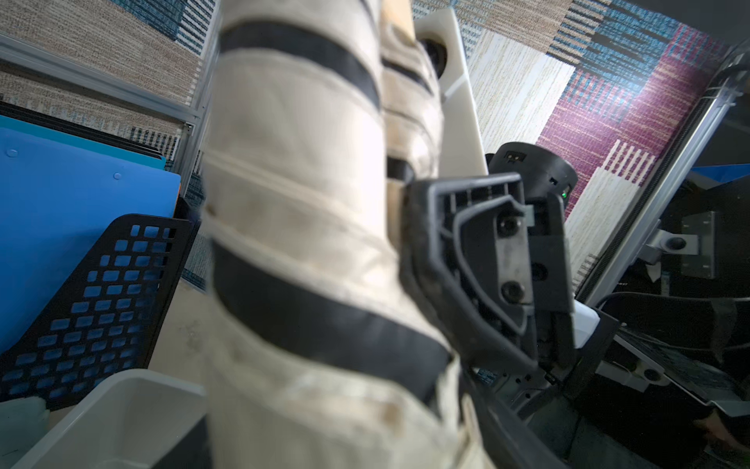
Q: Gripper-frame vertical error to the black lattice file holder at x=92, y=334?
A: 18.0 centimetres down.
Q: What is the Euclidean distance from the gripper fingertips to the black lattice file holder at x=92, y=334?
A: About 43.1 centimetres.
